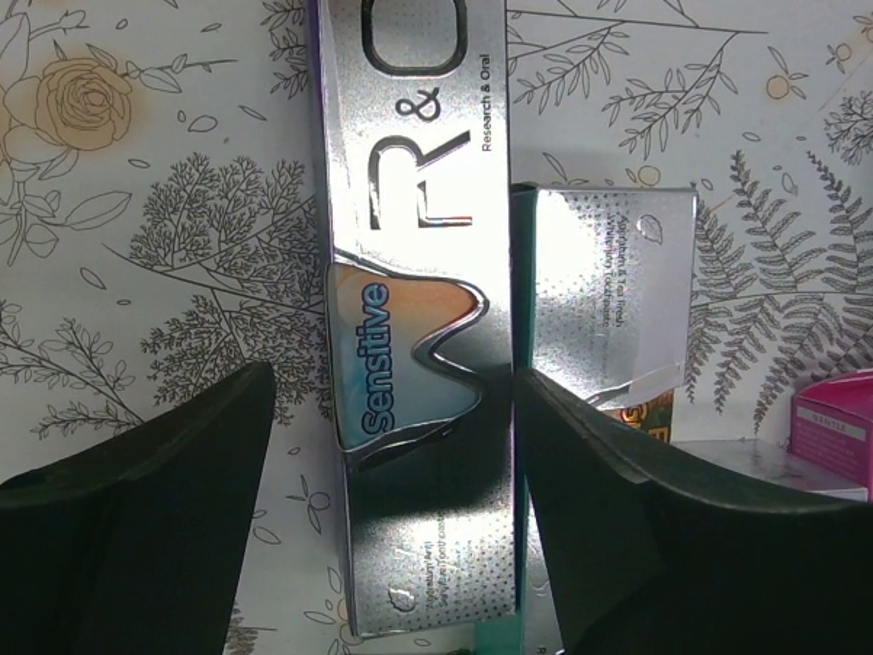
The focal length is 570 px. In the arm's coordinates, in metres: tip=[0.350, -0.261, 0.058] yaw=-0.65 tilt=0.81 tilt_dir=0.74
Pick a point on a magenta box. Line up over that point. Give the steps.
Magenta box: pixel (833, 411)
Spot straight below the gripper: (391, 380)
Error right in the picture ≈ 0.156 m
Error up in the picture ≈ -0.018 m
Picture right, in the arm's axes = (cos(yaw), sin(yaw)) = (cos(-0.65), sin(-0.65)) = (0.796, -0.605)
Picture up, in the arm's axes = (-sin(yaw), cos(yaw)) = (0.605, 0.796)
Move = error right * picture right + error up * picture up = 0.156 * (0.796, -0.605) + (-0.018) * (0.605, 0.796) = (0.113, -0.109) m
Goal = tip + move = (0.350, -0.261) + (0.113, -0.109) = (0.463, -0.370) m
Length of the move = sqrt(0.113^2 + (-0.109)^2) = 0.157 m
Lined up already (within 0.02 m)? 0.157 >= 0.02, so no
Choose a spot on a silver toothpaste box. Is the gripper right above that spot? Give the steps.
Silver toothpaste box: pixel (405, 41)
Spot straight below the gripper: (391, 380)
Error right in the picture ≈ 0.001 m
Error up in the picture ≈ 0.084 m
Picture right, in the arm's axes = (cos(yaw), sin(yaw)) = (cos(-0.65), sin(-0.65)) = (0.796, -0.605)
Picture up, in the arm's axes = (-sin(yaw), cos(yaw)) = (0.605, 0.796)
Move = error right * picture right + error up * picture up = 0.001 * (0.796, -0.605) + 0.084 * (0.605, 0.796) = (0.052, 0.066) m
Goal = tip + move = (0.350, -0.261) + (0.052, 0.066) = (0.402, -0.195) m
Length of the move = sqrt(0.052^2 + 0.066^2) = 0.084 m
Lined up (within 0.02 m)? 0.084 >= 0.02, so no
